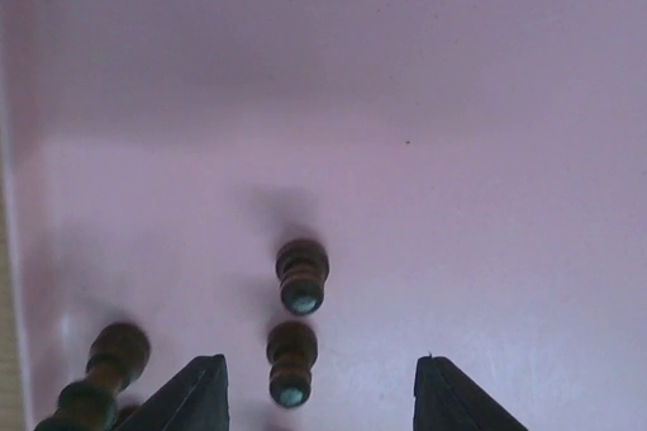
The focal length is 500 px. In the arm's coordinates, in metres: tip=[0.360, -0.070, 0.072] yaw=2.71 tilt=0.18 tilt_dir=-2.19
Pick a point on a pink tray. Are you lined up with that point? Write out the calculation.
Pink tray: at (474, 93)
Where the gripper would land: (318, 310)
Offset right in the picture ≈ 0.044 m
Offset up in the picture ≈ 0.055 m
Picture right, in the arm's axes = (cos(yaw), sin(yaw)) = (cos(2.71), sin(2.71)) = (-0.908, 0.418)
Picture up, in the arm's axes = (-sin(yaw), cos(yaw)) = (-0.418, -0.908)
Move = offset right × picture right + offset up × picture up = 0.044 × (-0.908, 0.418) + 0.055 × (-0.418, -0.908) = (-0.063, -0.032) m
Target = tip + move = (0.360, -0.070) + (-0.063, -0.032) = (0.297, -0.102) m
Length of the move = √((-0.063)² + (-0.032)²) = 0.071 m
Lined up (within 0.02 m)? 0.071 ≥ 0.02, so no
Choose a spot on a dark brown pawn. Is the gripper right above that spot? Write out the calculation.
Dark brown pawn: at (291, 353)
Where the gripper would land: (318, 310)
Offset right in the picture ≈ -0.007 m
Offset up in the picture ≈ -0.020 m
Picture right, in the arm's axes = (cos(yaw), sin(yaw)) = (cos(2.71), sin(2.71)) = (-0.908, 0.418)
Picture up, in the arm's axes = (-sin(yaw), cos(yaw)) = (-0.418, -0.908)
Move = offset right × picture right + offset up × picture up = -0.007 × (-0.908, 0.418) + (-0.020) × (-0.418, -0.908) = (0.015, 0.015) m
Target = tip + move = (0.360, -0.070) + (0.015, 0.015) = (0.375, -0.055) m
Length of the move = √(0.015² + 0.015²) = 0.021 m
Lined up (within 0.02 m)? 0.021 ≥ 0.02, so no
